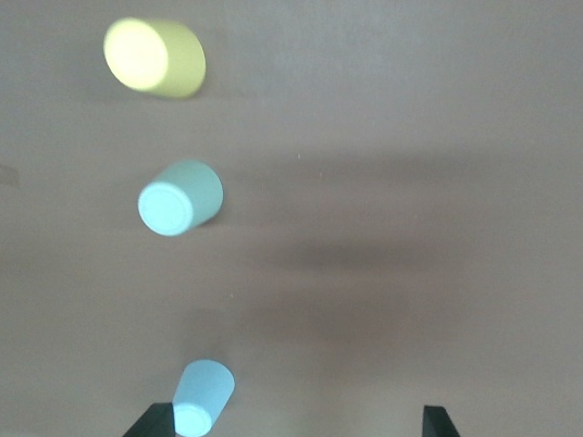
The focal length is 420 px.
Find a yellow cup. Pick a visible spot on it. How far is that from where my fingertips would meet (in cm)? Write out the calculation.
Where the fingertips would meet: at (303, 415), depth: about 16.4 cm
Yellow cup: at (156, 57), depth: about 37.1 cm
Ahead = object depth - fingertip depth = 37.1 - 16.4 = 20.7 cm
Right of the fingertips: about -14.5 cm
Down from the fingertips: about -24.2 cm
Distance = sqrt(ahead^2 + right^2 + down^2) = sqrt(20.7^2 + (-14.5)^2 + (-24.2)^2) = 35.0 cm
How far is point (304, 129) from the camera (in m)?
0.468
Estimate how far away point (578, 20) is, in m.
0.418
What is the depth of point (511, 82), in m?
0.442
